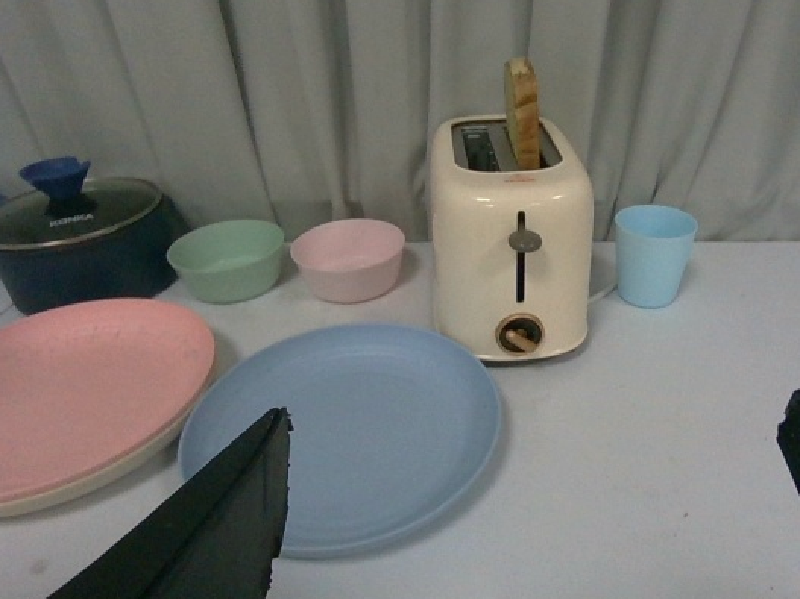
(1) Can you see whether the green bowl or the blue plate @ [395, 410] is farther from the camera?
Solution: The green bowl.
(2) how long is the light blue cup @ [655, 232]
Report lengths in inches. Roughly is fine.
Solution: 4 inches.
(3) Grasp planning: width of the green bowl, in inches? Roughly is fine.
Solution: 4 inches.
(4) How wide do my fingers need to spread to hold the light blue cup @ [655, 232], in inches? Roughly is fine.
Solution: 3 inches.
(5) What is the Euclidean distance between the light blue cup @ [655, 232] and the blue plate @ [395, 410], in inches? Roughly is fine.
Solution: 13 inches.
